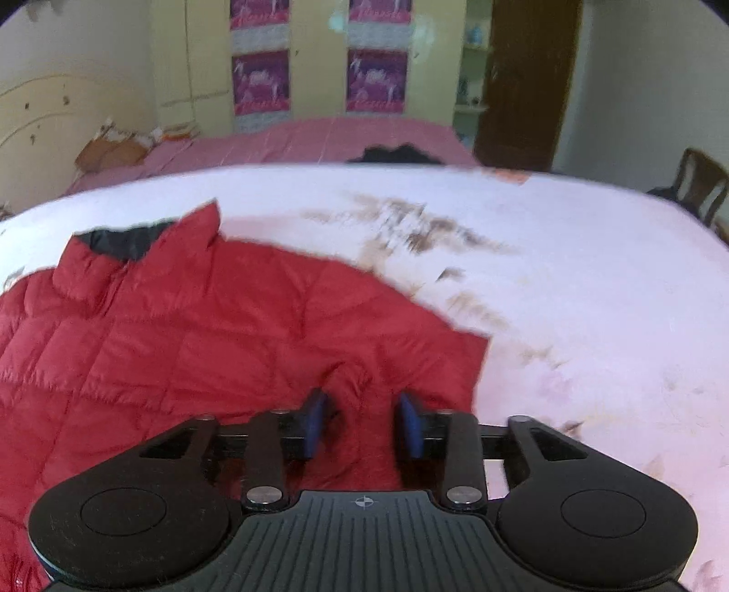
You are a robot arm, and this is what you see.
What's the distance to the surface at [647, 376] from the camera position?
[a] 7 inches [b] 29 inches [c] 4 inches [d] 15 inches
a
Is the dark garment at pixel [397, 155] less than 20 inches away from where the picture was taken?
[a] No [b] Yes
a
Of the surface at [448, 86] and the surface at [454, 380], which sits deeper in the scene?
[a] the surface at [454, 380] [b] the surface at [448, 86]
b
How much is the distance from the surface at [448, 86] to the surface at [618, 433]?
[a] 47 inches [b] 331 inches [c] 173 inches [d] 90 inches
d
Give me the depth of the surface at [618, 433]. [inches] Roughly is fine.
6 inches.
